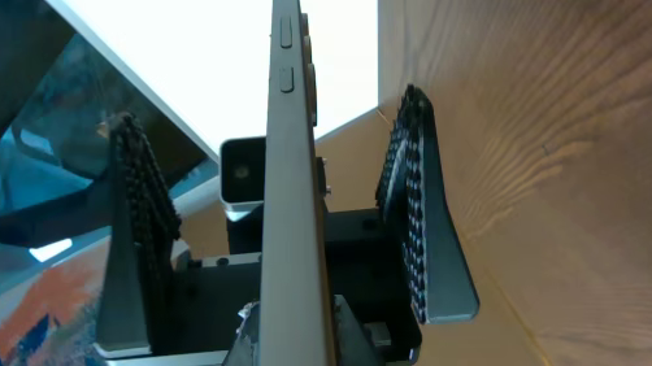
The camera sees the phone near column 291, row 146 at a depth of 10 cm.
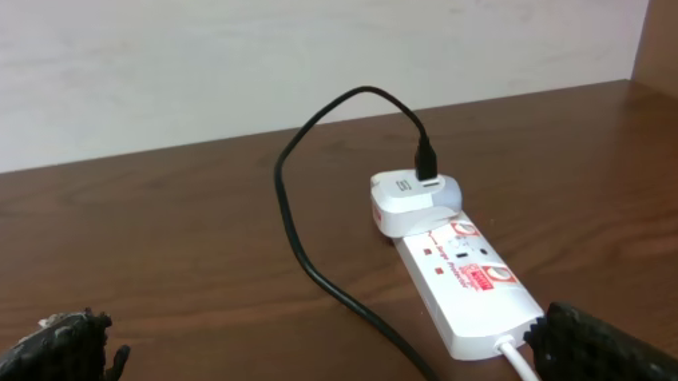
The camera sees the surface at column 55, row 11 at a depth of 49 cm.
